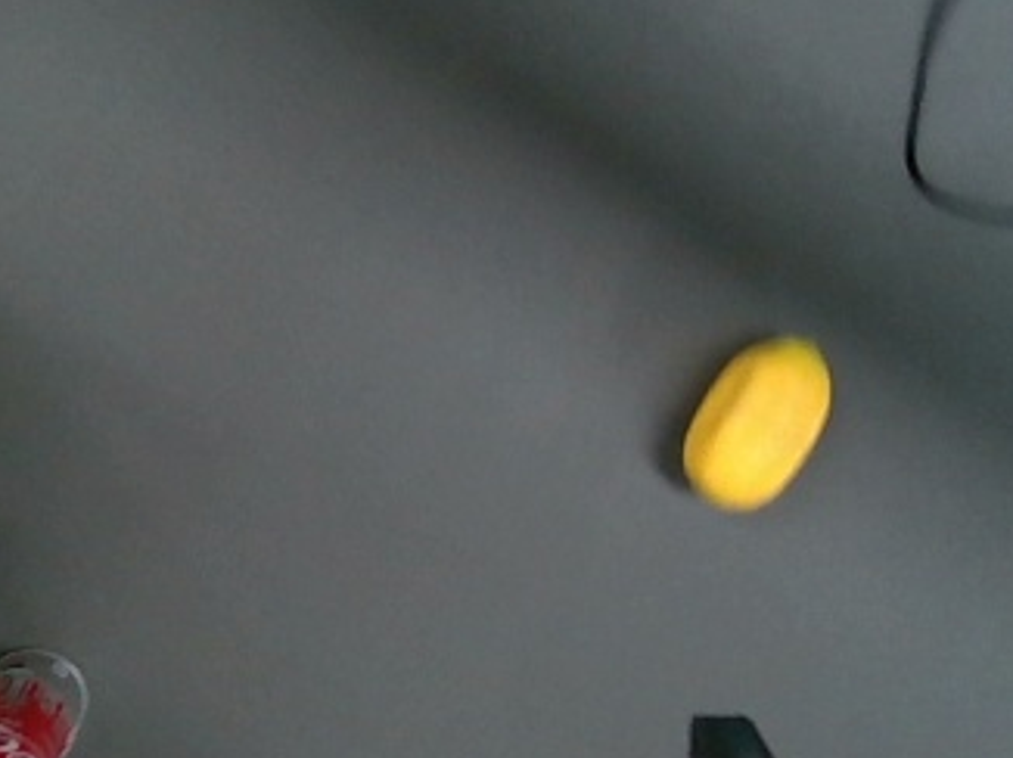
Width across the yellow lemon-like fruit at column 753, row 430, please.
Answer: Approx. 5.3 cm.
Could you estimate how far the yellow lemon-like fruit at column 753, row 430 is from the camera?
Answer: Approx. 55.8 cm.
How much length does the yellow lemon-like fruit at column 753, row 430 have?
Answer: Approx. 8.9 cm.
